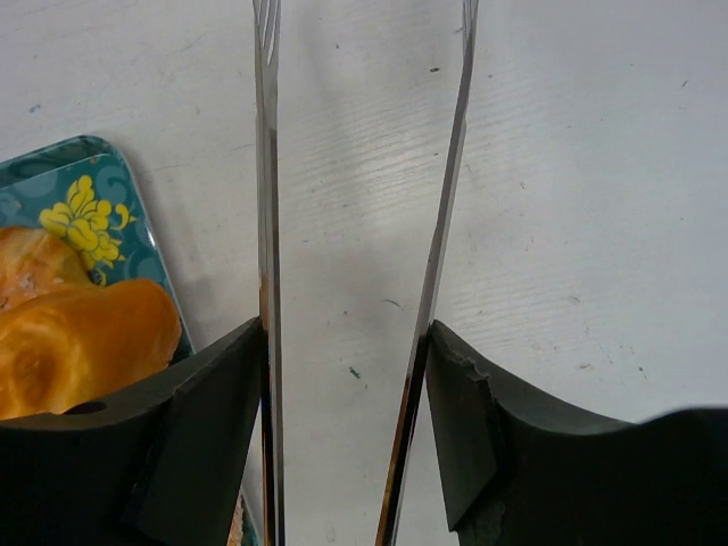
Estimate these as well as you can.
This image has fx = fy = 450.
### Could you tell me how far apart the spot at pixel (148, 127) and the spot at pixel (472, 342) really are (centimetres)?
21.4 cm.

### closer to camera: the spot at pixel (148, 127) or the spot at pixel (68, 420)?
The spot at pixel (68, 420).

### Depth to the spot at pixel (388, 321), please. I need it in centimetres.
24.6 cm.

